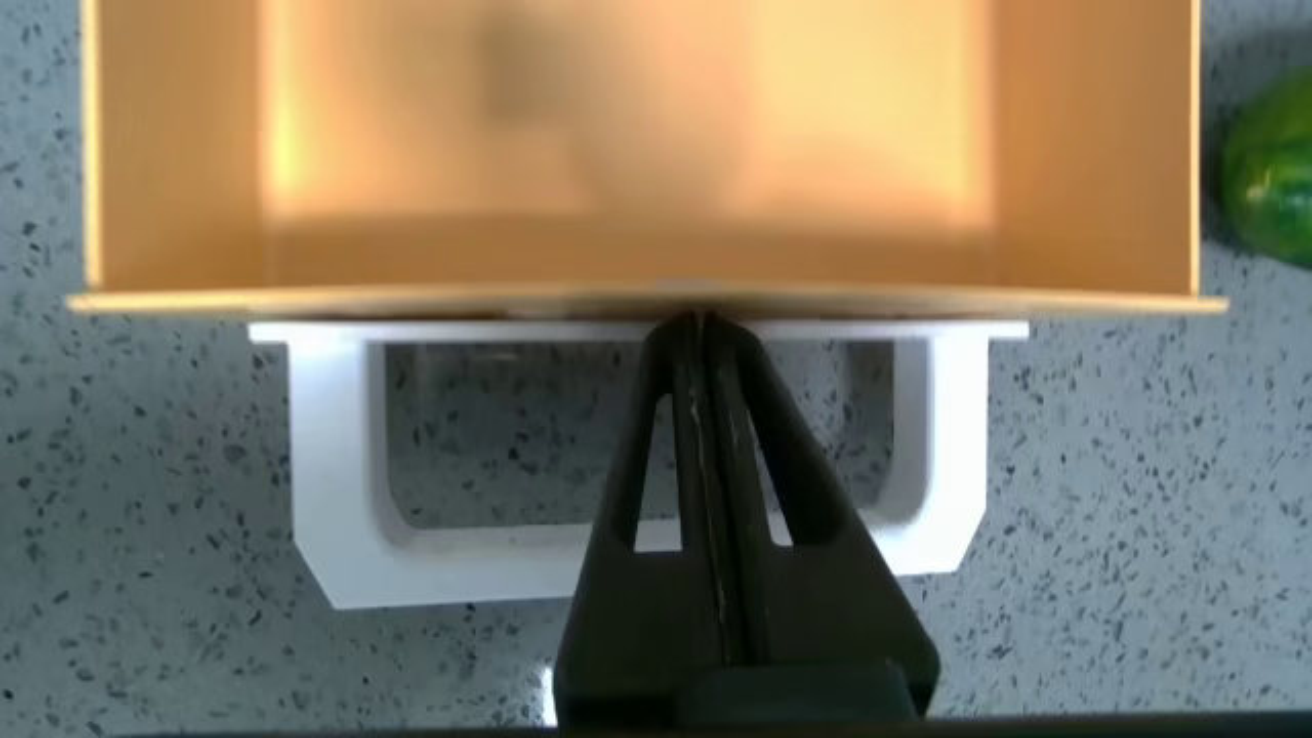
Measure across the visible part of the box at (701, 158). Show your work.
True size ~ 19.1 cm
Edge pixels: (87, 158), (1196, 158)
Size in the image = 1196 - 87 = 1109 px
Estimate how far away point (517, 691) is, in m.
0.164
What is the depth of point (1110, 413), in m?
0.190
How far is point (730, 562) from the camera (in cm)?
8.2
